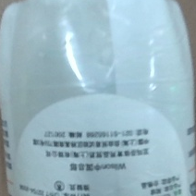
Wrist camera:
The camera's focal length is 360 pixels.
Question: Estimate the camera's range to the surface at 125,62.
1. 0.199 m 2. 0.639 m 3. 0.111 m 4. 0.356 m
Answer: 3

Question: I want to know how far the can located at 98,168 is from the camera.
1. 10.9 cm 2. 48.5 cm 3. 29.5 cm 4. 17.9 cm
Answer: 1

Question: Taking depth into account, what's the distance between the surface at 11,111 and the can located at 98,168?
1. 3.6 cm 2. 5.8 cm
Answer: 1

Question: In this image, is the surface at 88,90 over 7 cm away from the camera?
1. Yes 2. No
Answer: 1

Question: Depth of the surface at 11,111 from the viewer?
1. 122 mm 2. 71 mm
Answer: 1

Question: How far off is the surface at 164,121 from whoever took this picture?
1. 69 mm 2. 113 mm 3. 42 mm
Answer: 2

